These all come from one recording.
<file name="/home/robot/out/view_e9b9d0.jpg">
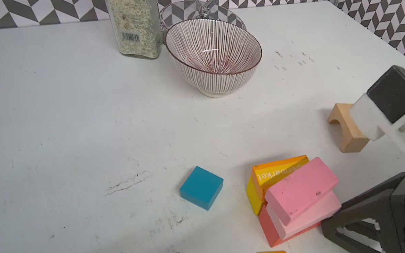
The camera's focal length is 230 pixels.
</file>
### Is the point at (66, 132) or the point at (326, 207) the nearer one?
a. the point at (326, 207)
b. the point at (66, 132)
a

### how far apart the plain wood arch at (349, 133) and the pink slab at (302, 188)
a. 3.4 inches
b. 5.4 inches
b

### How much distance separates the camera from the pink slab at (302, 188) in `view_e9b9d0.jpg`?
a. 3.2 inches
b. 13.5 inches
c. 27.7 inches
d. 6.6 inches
d

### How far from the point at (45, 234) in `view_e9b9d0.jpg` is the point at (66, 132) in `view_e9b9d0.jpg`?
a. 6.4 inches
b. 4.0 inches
b

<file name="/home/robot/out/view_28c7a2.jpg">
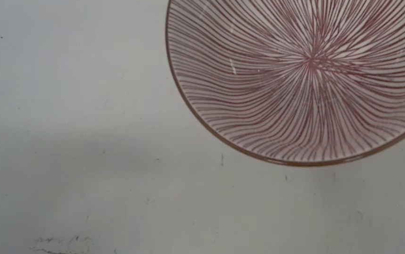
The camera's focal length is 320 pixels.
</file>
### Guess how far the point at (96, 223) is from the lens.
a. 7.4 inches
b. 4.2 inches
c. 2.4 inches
a

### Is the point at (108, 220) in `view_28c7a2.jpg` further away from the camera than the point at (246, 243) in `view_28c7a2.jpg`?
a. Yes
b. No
a

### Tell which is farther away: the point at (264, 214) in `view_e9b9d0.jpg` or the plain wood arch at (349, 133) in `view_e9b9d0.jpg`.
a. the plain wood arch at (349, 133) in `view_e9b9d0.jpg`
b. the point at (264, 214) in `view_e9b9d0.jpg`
a

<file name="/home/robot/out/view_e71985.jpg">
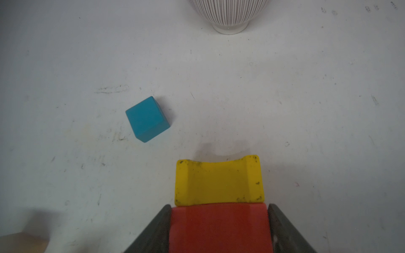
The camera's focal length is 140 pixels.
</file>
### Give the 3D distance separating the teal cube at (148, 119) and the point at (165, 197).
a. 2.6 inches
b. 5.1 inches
a

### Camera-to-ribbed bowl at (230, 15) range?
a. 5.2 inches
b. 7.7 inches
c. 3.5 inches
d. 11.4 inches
a

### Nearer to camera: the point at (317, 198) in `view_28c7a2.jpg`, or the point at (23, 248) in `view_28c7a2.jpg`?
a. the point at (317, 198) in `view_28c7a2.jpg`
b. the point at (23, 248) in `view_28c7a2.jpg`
a

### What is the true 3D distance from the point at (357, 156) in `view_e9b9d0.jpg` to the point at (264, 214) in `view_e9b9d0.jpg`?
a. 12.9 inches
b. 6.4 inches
b

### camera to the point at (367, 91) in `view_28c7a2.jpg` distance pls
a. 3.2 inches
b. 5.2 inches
b

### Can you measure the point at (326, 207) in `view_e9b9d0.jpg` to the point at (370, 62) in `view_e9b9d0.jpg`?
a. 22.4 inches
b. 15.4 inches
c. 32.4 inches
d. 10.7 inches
b

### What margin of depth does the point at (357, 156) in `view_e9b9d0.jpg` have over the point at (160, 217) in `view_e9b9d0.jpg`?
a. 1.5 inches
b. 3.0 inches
a

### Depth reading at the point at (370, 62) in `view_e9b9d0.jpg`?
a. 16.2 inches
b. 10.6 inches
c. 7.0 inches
a

